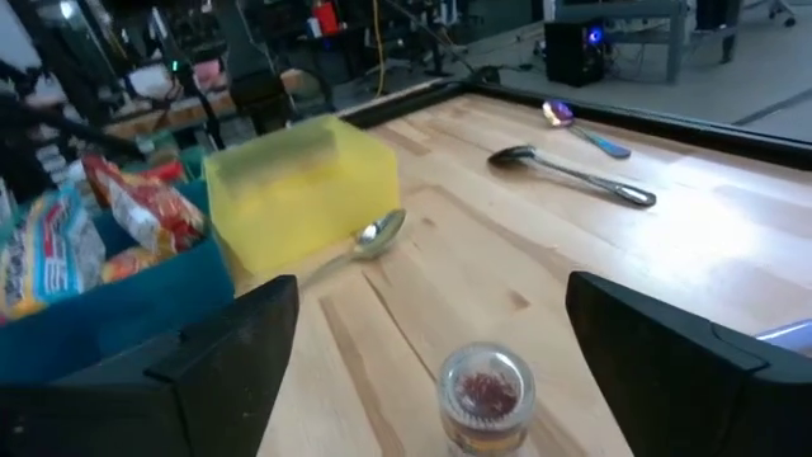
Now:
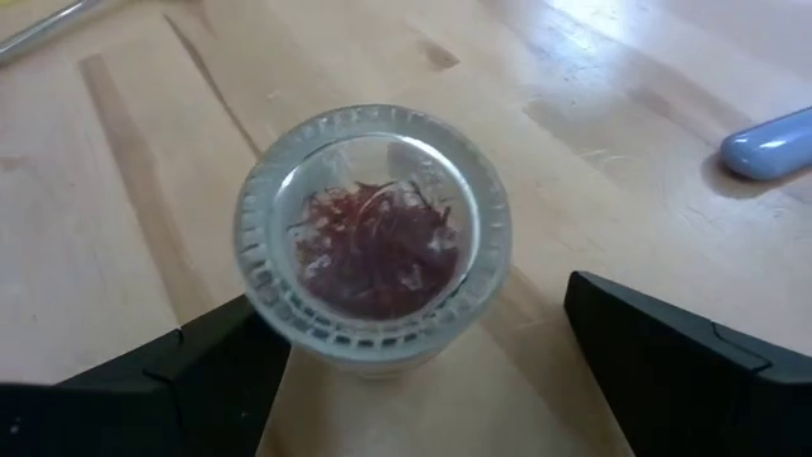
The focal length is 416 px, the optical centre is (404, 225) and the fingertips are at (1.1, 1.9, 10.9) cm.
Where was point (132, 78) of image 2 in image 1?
[347, 309]
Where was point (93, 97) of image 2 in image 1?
[326, 319]
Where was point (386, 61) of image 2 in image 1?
[489, 304]
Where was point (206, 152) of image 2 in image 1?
[389, 353]
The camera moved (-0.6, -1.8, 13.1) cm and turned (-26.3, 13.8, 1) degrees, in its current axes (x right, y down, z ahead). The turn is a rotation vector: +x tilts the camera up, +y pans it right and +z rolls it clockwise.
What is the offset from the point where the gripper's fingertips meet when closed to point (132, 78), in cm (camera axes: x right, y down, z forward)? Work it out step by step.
In image 1: (347, 309)
Lens distortion: small
Without the rotation = (347, 309) rotated by (26.3, -13.8, -1) degrees = (236, 115)
Disparity in x = 236 - 132 = 104 px
Pixels from centre = 236 - 404 = -168 px
Depth = (focal length * move right - pixels from centre * move ahead) / disparity = (416 * (-0.6) - (-168) * 13.1) / 104 = (-249.6 - (-2200.8)) / 104 = 1951.2 / 104 = 18.8 cm
Right of the camera ≈ -12.5 cm
Down from the camera ≈ -6.8 cm
Offset = (right, down, depth) - fingertips = (-12.5, -6.8, 18.8) - (1.1, 1.9, 10.9) = (-13.6, -8.7, 7.9) cm
Would the fingertips close on that exact spot? no
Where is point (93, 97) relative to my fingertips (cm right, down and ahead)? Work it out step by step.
In image 1: (326, 319)
Lens distortion: small
Without the rotation = (326, 319) rotated by (26.3, -13.8, -1) degrees = (213, 126)
Disparity in x = 213 - 93 = 120 px
Pixels from centre = 213 - 404 = -191 px
Depth = (focal length * move right - pixels from centre * move ahead) / disparity = (416 * (-0.6) - (-191) * 13.1) / 120 = (-249.6 - (-2502.1)) / 120 = 2252.5 / 120 = 18.8 cm
Right of the camera ≈ -14.3 cm
Down from the camera ≈ -5.9 cm
Offset = (right, down, depth) - fingertips = (-14.3, -5.9, 18.8) - (1.1, 1.9, 10.9) = (-15.4, -7.8, 7.9) cm
Would the fingertips close on that exact spot? no
